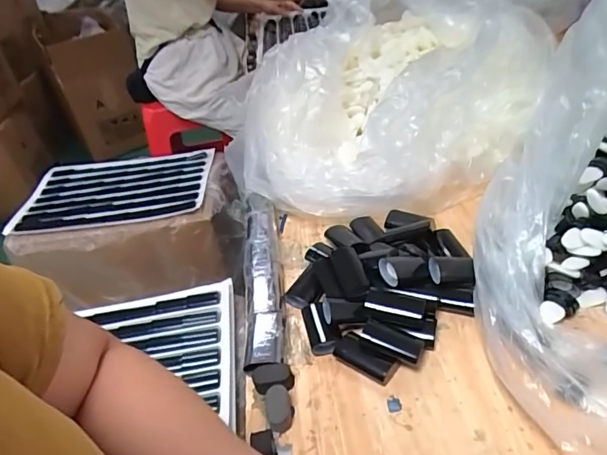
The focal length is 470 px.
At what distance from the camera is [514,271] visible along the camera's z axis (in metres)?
0.453

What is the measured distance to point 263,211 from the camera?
0.650m

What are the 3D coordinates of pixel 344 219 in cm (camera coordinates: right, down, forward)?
(5.6, -1.0, 62.4)

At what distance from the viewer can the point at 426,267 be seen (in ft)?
1.669

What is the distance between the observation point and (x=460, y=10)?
90.6cm

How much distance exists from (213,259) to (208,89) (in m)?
0.566

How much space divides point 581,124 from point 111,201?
1.155m

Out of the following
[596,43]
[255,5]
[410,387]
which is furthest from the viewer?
[255,5]

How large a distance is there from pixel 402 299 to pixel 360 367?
80mm

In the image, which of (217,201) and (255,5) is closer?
(217,201)

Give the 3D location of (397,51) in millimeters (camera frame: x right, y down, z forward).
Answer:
(193, -360, 945)

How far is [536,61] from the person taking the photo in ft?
2.305

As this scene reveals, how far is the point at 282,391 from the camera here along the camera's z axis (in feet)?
1.428

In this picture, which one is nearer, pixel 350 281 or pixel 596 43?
pixel 350 281

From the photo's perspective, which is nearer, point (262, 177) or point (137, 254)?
point (262, 177)

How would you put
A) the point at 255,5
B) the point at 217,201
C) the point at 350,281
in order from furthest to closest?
the point at 255,5
the point at 217,201
the point at 350,281

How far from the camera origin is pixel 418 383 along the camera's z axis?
0.430 metres

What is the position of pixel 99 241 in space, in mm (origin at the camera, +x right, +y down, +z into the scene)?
(-525, 36, 1231)

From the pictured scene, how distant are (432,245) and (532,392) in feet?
0.727

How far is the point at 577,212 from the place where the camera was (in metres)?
0.517

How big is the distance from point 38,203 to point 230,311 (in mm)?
804

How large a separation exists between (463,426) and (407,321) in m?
0.107

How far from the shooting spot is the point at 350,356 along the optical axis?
45.3cm
